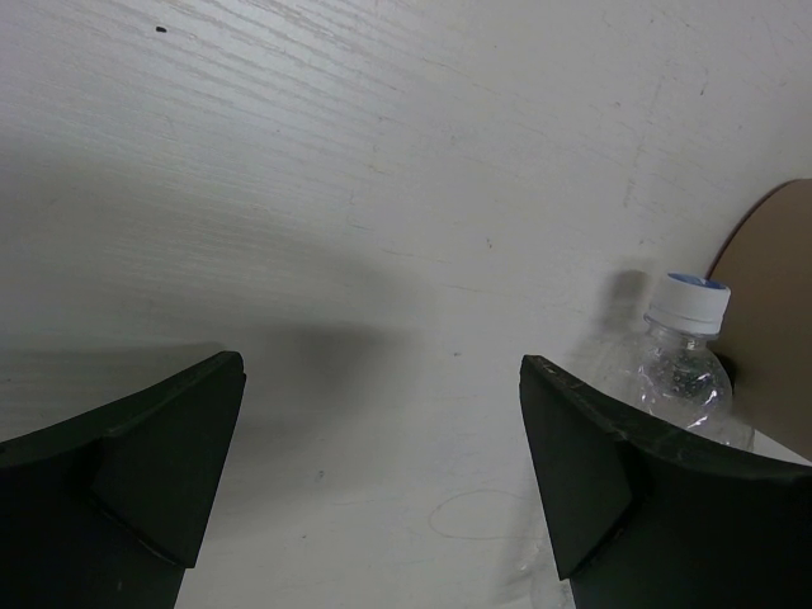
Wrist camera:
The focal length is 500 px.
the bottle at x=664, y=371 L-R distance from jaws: Right: 135mm.
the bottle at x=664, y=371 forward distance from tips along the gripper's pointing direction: 48mm.
